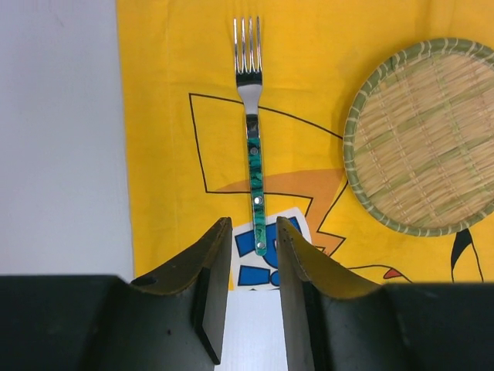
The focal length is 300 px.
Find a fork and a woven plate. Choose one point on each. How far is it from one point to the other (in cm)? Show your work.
Fork: pixel (248, 75), depth ≈ 26.8 cm
Woven plate: pixel (419, 137), depth ≈ 28.3 cm
Difference in the image plane ≈ 17.0 cm
Depth difference = 28.3 − 26.8 = 1.5 cm
Straight-line distance = √(difference in the image plane² + depth difference²) = √(17.0² + 1.5²) = 17.1 cm
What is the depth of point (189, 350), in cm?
6.7
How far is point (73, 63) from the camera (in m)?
0.261
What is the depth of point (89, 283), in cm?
3.4
